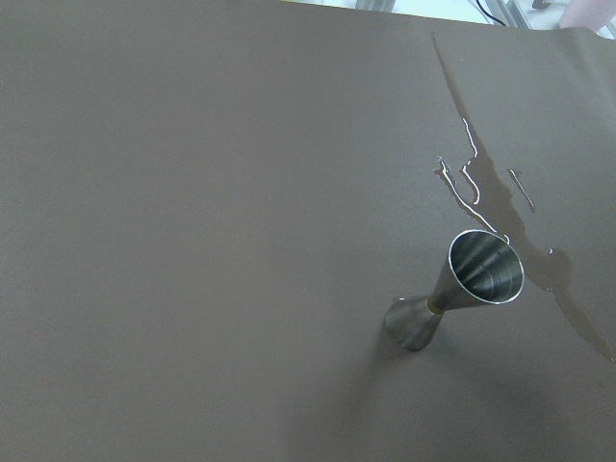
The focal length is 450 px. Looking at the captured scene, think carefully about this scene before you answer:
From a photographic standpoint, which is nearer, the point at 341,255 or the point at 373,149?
the point at 341,255

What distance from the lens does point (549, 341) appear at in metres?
0.377

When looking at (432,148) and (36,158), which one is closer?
(36,158)

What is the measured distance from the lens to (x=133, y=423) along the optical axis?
291 mm

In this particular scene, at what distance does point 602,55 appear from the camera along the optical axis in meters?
0.585

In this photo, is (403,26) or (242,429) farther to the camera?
(403,26)

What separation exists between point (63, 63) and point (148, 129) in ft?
0.359

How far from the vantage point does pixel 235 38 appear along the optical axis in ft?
1.551

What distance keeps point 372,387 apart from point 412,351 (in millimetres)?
44

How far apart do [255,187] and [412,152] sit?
16.4 centimetres

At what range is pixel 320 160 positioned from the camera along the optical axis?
0.420 m

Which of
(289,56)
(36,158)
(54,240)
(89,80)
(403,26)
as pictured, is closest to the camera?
(54,240)

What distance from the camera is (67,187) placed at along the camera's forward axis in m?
0.358

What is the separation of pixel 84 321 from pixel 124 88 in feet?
0.730

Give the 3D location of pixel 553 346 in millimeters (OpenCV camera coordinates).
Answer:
(206, 95, 375)

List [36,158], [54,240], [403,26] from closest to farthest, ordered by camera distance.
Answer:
1. [54,240]
2. [36,158]
3. [403,26]

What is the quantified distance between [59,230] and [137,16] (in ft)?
0.827

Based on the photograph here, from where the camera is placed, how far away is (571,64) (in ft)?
1.848

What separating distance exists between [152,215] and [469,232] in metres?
0.241

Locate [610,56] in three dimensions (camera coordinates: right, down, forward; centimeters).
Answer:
(40.0, -23.5, 58.8)

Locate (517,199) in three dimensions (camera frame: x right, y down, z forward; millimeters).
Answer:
(207, -34, 443)

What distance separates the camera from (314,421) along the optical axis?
0.312 meters

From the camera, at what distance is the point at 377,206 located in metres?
0.407
